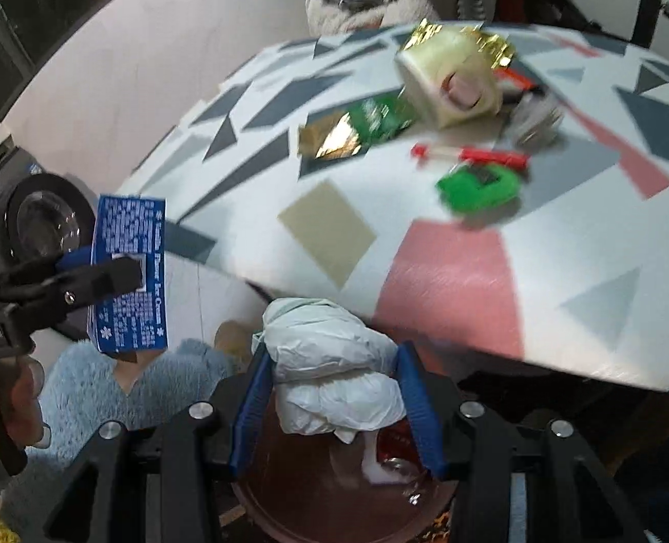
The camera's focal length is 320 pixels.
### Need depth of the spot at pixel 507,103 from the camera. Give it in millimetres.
198

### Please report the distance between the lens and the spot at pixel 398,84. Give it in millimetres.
311

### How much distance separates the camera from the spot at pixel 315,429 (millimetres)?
109

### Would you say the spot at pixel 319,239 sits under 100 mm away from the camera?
no

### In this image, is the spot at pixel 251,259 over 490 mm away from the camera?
no

